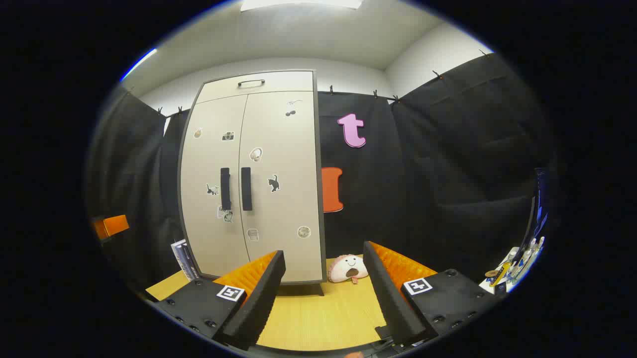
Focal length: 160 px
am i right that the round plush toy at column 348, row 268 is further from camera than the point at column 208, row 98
yes

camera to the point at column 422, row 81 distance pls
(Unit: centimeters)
131.1 centimeters

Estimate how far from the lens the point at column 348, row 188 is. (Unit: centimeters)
106.3 centimeters

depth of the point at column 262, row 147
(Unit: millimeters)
507 millimeters

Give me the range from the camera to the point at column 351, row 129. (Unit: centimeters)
107.0 centimeters

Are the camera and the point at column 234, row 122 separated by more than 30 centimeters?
yes

